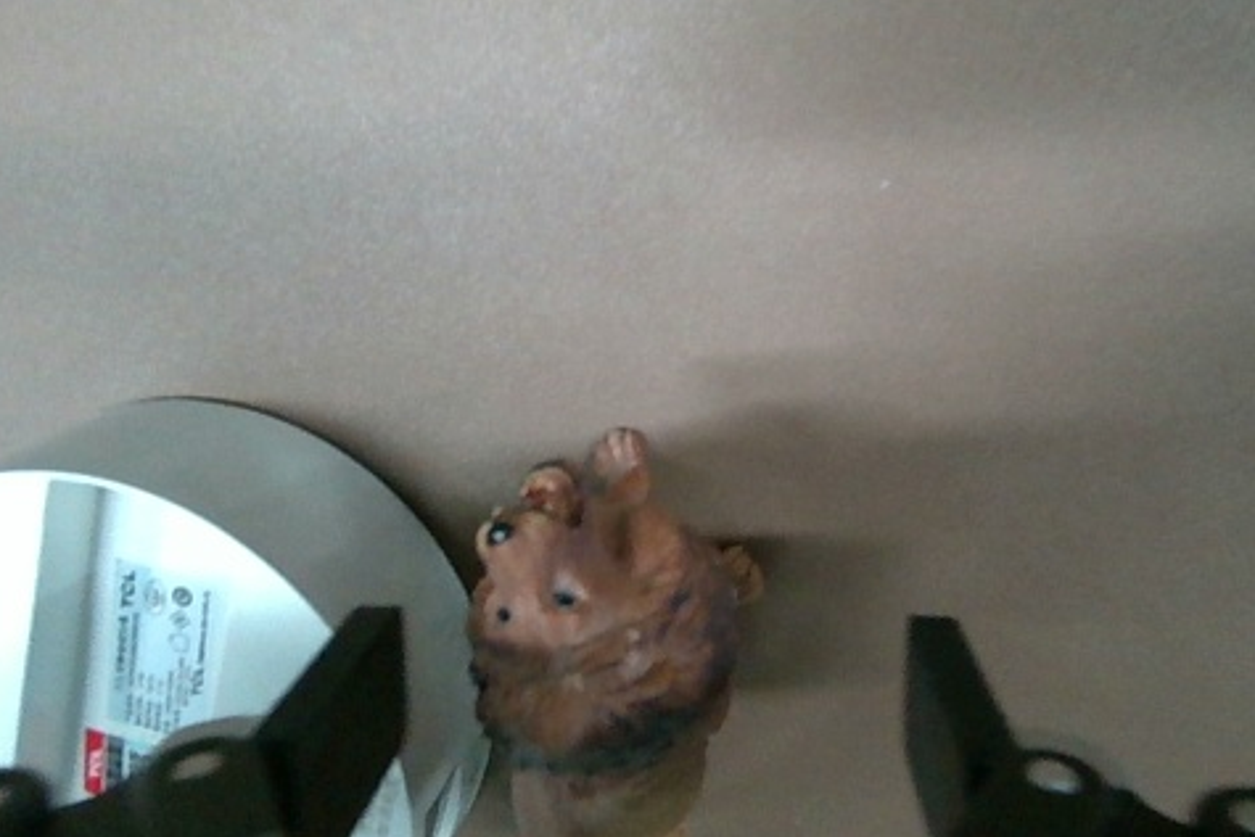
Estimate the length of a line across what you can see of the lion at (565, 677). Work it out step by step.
Physical size ≈ 3.1 cm
Endpoints: (474, 677), (730, 677)
Size in pixels = 730 - 474 = 256 px
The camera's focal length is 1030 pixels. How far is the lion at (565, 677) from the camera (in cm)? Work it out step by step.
Distance from the camera = focal length * physical size / size in pixels = 1030 * 3.1 / 256 = 12.5 cm
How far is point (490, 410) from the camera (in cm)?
19.0
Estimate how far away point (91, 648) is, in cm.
18.6
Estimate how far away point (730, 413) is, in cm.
18.3
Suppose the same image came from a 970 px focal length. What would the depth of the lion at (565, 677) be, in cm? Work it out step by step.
Distance from the camera = focal length * physical size / size in pixels = 970 * 3.1 / 256 = 11.7 cm
